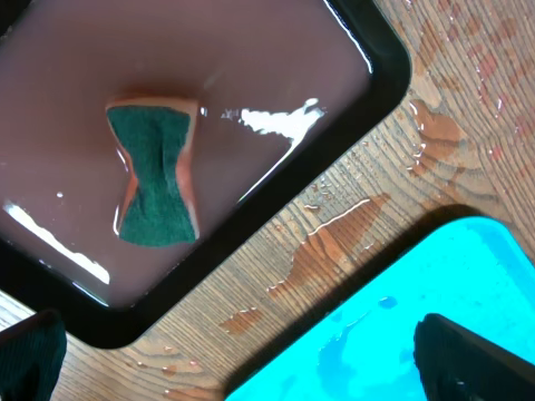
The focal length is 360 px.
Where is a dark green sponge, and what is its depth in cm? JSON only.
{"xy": [148, 127], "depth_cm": 20.4}
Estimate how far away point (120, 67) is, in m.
0.215
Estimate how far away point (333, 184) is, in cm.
26.6
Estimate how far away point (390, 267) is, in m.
0.291
